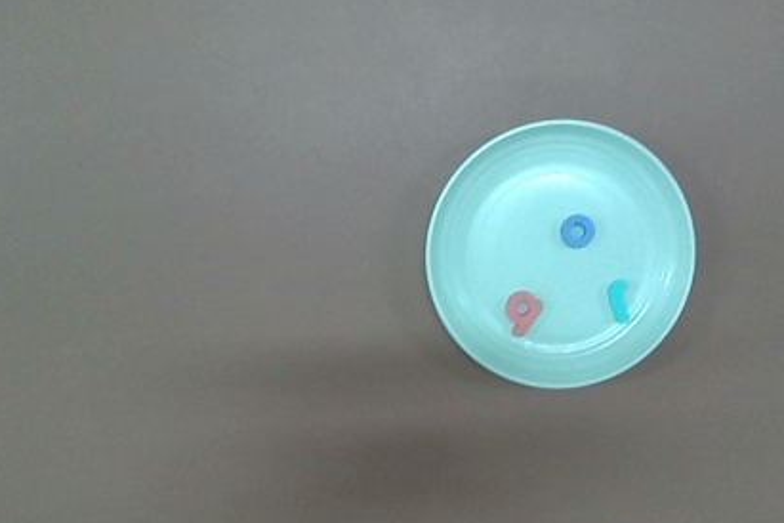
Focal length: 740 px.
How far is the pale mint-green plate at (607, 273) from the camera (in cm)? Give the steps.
Real size ≈ 19.7 cm
Edges: (426, 253), (695, 253)
Apparent size = 695 - 426 = 269 px
Depth = focal length · real size / apparent size = 740 · 19.7 / 269 = 54.2 cm
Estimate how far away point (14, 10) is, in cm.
54.0
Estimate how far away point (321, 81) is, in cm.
54.8
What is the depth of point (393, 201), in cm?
56.0
